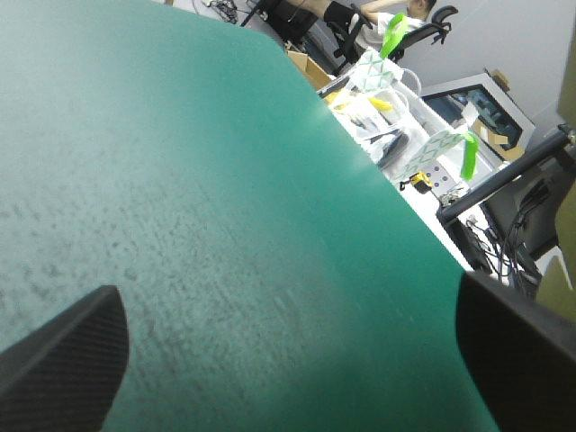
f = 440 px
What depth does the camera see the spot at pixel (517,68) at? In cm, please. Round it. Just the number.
276

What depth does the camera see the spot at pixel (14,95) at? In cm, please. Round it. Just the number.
33

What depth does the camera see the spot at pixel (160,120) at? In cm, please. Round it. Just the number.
44

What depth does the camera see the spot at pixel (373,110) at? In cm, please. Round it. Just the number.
85

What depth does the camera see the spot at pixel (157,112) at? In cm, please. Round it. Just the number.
44

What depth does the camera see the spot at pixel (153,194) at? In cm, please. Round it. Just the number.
36

